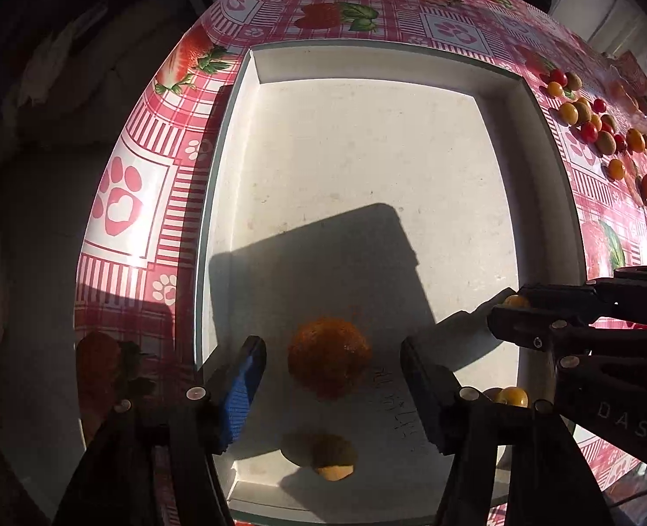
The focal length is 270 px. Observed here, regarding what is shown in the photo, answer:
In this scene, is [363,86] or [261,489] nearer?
[261,489]

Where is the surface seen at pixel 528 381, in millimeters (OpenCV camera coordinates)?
(130, 75, 123)

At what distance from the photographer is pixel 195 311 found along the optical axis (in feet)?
0.37

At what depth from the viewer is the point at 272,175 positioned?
15.6 cm

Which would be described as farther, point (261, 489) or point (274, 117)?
point (274, 117)

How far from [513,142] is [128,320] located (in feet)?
0.96

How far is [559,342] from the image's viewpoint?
6.5cm

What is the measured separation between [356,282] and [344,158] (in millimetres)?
76

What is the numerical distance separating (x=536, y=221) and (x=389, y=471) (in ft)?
0.61

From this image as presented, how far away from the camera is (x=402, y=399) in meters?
0.13

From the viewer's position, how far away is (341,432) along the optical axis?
12.6cm

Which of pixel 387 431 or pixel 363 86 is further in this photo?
pixel 363 86

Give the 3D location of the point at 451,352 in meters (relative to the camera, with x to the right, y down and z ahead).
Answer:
(0.070, 0.049, 0.130)

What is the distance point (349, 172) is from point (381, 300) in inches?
3.03

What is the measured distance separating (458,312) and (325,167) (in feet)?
0.37

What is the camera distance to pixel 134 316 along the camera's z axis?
0.431 feet

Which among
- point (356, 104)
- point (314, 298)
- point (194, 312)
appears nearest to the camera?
point (194, 312)

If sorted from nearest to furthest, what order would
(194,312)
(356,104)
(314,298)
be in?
(194,312), (314,298), (356,104)

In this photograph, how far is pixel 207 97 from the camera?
0.540ft

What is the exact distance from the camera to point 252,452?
0.13m

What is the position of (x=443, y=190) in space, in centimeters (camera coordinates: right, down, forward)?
(7.2, -4.5, 14.8)

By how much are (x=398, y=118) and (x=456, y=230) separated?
0.09 metres

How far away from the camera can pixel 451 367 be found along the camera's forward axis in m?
0.13
